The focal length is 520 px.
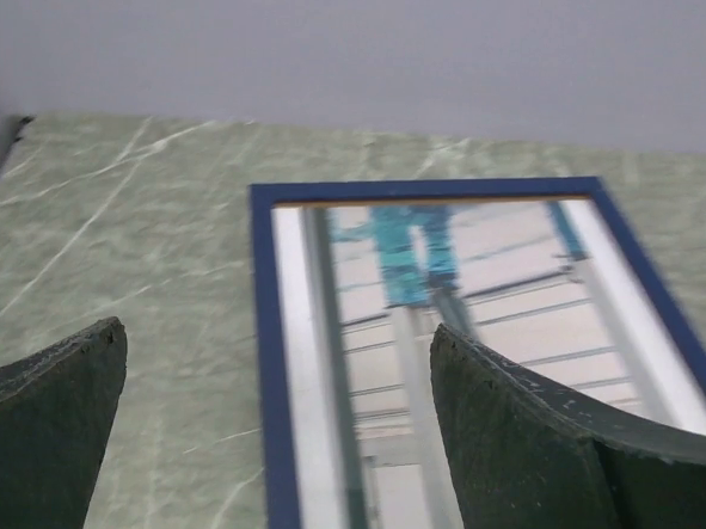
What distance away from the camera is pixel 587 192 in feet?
1.699

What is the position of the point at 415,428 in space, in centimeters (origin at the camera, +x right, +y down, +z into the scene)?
(4.1, 11.0, 34.9)

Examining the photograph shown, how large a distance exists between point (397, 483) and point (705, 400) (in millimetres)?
238

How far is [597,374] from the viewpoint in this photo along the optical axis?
397mm

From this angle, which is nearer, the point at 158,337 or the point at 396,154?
the point at 158,337

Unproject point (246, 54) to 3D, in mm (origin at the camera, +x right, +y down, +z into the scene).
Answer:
(-99, -195, 471)

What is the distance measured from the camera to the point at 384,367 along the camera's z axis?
374mm

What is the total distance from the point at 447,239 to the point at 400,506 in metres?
0.227

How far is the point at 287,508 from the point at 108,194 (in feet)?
1.022

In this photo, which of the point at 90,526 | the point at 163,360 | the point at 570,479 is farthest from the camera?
the point at 163,360

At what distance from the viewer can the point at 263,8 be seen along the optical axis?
43.9 cm

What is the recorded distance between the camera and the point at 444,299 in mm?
418

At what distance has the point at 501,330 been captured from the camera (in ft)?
1.339

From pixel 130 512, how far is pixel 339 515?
0.127 m

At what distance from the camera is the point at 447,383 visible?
0.439 ft

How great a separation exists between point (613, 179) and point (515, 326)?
0.234m

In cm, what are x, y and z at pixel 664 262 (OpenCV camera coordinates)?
(27.5, -0.2, 48.7)

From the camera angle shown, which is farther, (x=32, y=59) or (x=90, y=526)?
(x=32, y=59)

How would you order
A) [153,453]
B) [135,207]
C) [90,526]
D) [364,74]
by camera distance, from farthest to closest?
[364,74] > [135,207] > [153,453] > [90,526]

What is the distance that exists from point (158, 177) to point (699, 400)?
0.471 meters

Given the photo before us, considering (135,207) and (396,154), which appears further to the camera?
(396,154)

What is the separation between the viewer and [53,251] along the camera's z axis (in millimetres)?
400

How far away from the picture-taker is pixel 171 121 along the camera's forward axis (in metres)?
0.513
